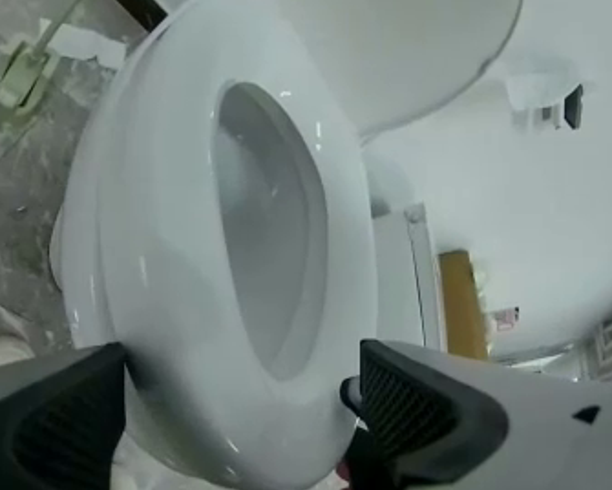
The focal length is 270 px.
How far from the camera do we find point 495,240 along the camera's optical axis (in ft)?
4.706

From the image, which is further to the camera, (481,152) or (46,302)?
(481,152)

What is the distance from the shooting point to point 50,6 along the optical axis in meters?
0.319

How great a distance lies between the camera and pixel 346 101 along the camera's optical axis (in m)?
0.441

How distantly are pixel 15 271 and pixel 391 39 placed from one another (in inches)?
28.06

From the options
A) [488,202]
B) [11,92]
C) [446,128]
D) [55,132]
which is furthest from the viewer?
[488,202]

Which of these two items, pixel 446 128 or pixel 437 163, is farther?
pixel 437 163

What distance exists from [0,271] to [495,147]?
1.424 metres

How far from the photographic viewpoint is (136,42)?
0.549 metres

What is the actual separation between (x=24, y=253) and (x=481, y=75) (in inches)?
33.65

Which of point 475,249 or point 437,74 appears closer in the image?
point 437,74

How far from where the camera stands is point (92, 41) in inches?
16.84

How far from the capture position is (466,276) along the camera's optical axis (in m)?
1.411

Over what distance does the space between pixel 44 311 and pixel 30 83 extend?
39.6 cm

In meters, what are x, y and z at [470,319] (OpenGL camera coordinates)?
(0.811, -0.370, -1.302)

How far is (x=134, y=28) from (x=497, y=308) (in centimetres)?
301.5

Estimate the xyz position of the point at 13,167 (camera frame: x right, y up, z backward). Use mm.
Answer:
(-486, 120, -291)

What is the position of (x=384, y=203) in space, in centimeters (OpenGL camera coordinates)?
(36.0, 18.2, -125.4)

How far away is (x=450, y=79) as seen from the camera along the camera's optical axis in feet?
1.402

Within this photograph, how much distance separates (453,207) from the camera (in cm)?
124.0

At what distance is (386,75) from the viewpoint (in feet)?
1.362

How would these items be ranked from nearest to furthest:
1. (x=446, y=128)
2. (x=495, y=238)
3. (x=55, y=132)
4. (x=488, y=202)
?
(x=55, y=132), (x=446, y=128), (x=488, y=202), (x=495, y=238)

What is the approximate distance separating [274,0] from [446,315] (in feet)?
4.847
